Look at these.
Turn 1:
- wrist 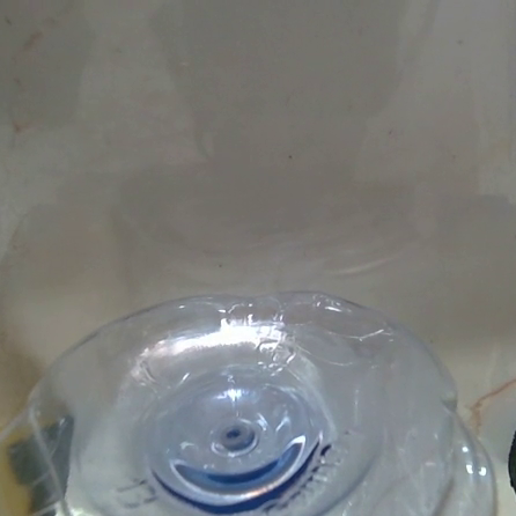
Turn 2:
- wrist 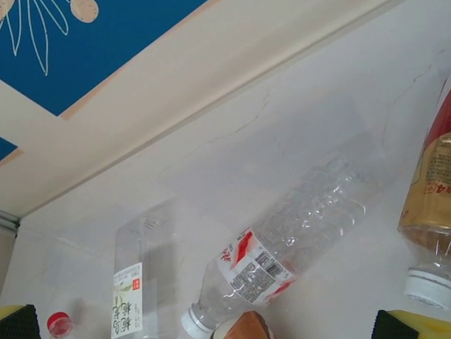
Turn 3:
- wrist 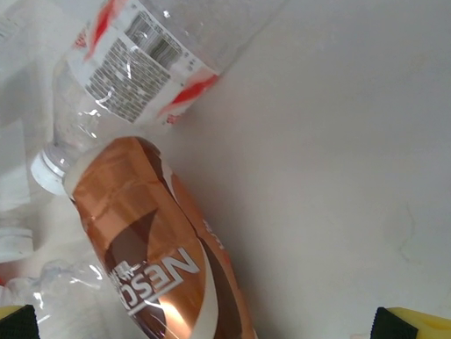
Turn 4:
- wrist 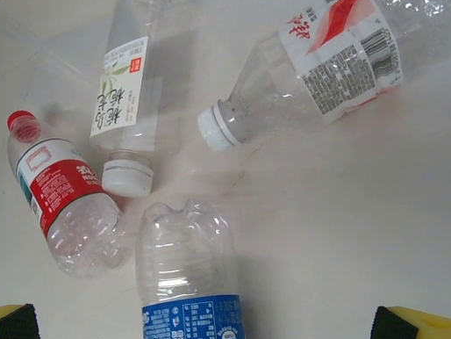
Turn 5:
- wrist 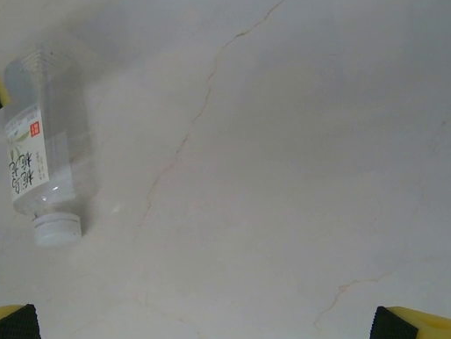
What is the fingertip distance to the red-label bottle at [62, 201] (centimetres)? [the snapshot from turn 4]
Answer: approximately 21.0 cm
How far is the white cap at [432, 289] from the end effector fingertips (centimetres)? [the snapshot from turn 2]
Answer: approximately 21.0 cm
